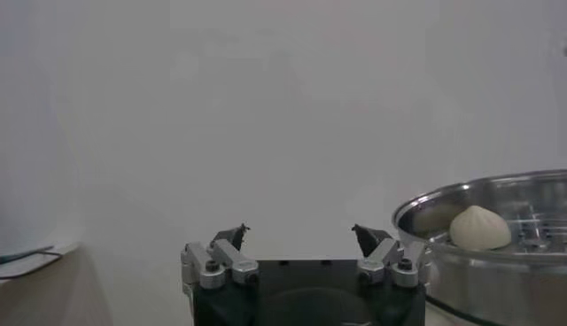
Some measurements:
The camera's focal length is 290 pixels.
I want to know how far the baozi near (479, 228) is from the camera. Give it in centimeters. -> 39.7 cm
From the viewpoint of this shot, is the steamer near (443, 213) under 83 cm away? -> Yes
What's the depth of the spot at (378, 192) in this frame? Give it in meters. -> 0.653 m
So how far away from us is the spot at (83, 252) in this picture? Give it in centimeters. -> 64.4 cm
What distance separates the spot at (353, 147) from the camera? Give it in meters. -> 0.640 m
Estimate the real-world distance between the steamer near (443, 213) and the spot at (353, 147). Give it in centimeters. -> 24.1 cm
